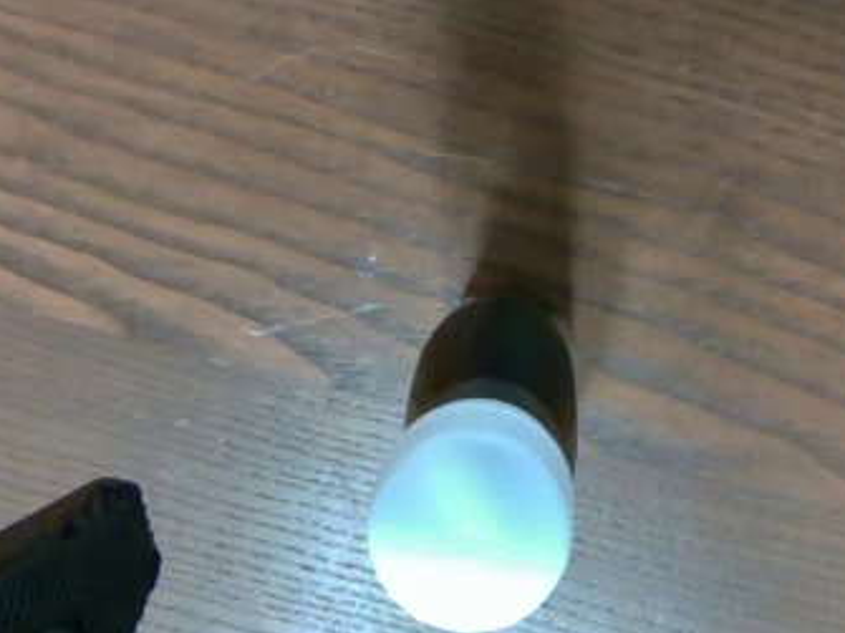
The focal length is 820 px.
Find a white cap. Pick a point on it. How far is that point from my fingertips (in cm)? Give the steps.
Where the fingertips would meet: pixel (515, 519), depth ≈ 9.5 cm
White cap: pixel (470, 538), depth ≈ 11.3 cm
Ahead = object depth - fingertip depth = 11.3 - 9.5 = 1.8 cm
Right of the fingertips ≈ -0.6 cm
Down from the fingertips ≈ 0.9 cm
Straight-line distance = sqrt(ahead^2 + right^2 + down^2) = sqrt(1.8^2 + (-0.6)^2 + 0.9^2) = 2.1 cm
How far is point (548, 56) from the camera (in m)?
0.23
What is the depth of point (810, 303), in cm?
22.4
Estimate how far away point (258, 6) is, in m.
0.23
